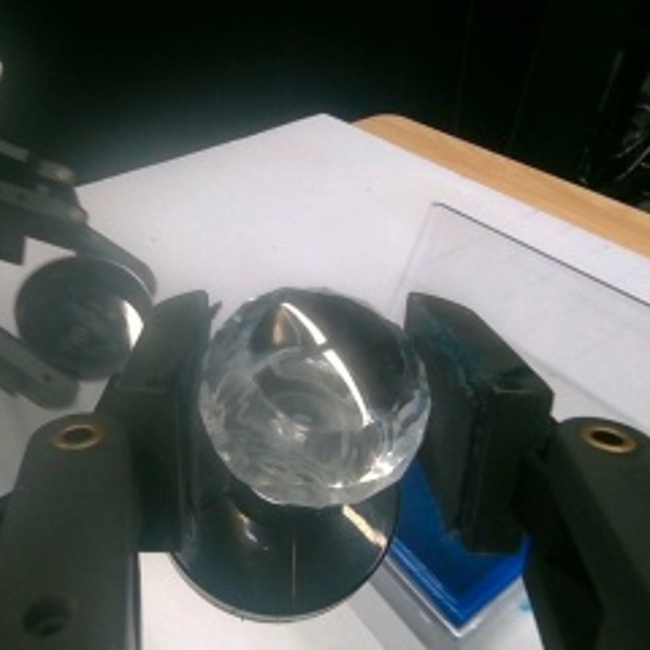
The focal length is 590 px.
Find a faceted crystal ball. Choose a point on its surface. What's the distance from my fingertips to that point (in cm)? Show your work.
Where the fingertips would meet: at (305, 370), depth: about 11.2 cm
Faceted crystal ball: at (312, 385), depth: about 8.8 cm
Ahead = object depth - fingertip depth = 8.8 - 11.2 = -2.4 cm
Right of the fingertips: about -0.1 cm
Down from the fingertips: about 0.1 cm
Distance = sqrt(ahead^2 + right^2 + down^2) = sqrt((-2.4)^2 + (-0.1)^2 + 0.1^2) = 2.4 cm
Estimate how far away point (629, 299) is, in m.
0.232
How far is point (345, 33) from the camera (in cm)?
119.4
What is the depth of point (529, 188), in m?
0.530
